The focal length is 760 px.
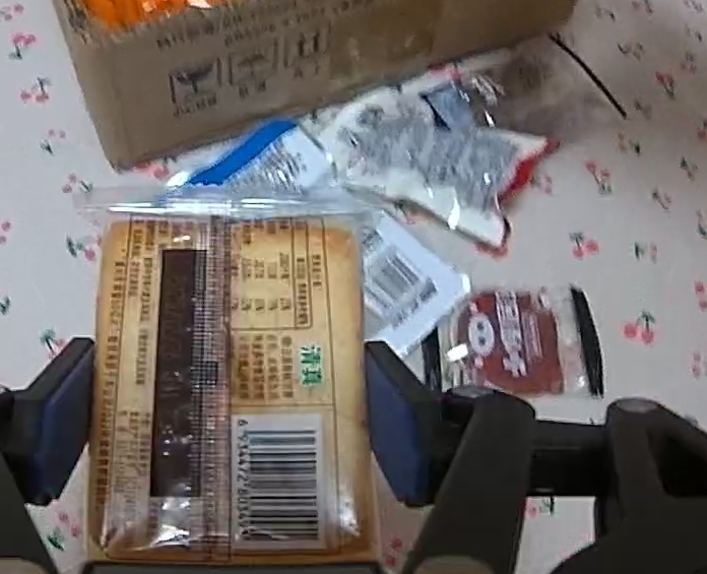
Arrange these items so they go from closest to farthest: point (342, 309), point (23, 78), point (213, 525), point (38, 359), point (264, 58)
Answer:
point (213, 525)
point (342, 309)
point (38, 359)
point (264, 58)
point (23, 78)

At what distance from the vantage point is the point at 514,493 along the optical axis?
0.083 metres

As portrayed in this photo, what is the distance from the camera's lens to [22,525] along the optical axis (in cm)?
6.9

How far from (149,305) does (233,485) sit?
0.130 feet

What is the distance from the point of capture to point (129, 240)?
152 mm

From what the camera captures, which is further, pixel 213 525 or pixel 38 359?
pixel 38 359

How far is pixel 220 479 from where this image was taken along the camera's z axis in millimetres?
132

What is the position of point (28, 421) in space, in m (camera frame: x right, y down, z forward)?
(-0.045, 0.020, 0.099)

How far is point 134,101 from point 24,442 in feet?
0.645

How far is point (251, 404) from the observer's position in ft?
0.453

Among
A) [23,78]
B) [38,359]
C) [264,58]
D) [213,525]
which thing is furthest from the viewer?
[23,78]

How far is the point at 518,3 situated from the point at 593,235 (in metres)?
0.114

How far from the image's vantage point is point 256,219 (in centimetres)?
15.9

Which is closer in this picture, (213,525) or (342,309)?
(213,525)

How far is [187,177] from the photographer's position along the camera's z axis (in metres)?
0.304

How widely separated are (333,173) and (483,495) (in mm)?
244

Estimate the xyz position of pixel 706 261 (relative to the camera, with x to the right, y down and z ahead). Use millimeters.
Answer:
(163, -7, 322)

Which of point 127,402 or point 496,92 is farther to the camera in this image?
point 496,92

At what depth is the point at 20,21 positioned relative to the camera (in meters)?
0.334

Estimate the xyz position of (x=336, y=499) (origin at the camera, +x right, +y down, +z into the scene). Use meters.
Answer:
(-0.002, 0.039, 0.135)

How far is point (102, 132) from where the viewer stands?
280 mm

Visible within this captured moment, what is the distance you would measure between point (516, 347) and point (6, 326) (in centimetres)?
19.2

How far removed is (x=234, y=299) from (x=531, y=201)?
0.206 metres
